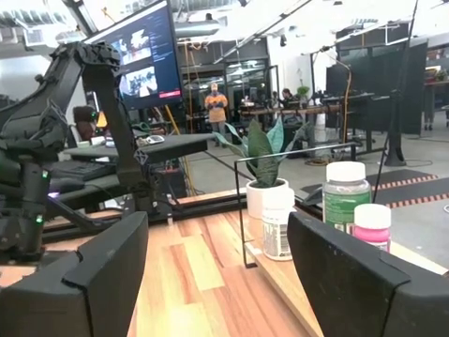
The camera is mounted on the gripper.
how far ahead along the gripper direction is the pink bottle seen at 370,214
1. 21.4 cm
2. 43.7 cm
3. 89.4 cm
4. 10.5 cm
1.
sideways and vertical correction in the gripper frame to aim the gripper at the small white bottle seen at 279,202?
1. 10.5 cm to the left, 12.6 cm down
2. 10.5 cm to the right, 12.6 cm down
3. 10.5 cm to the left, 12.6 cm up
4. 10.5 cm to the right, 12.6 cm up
2.
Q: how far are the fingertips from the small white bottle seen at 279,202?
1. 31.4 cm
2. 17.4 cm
1.
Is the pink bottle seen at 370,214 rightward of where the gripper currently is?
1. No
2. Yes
2.
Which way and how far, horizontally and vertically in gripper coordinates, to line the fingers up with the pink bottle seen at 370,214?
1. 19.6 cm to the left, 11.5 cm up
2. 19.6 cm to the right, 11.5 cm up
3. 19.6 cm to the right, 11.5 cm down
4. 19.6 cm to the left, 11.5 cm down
3.
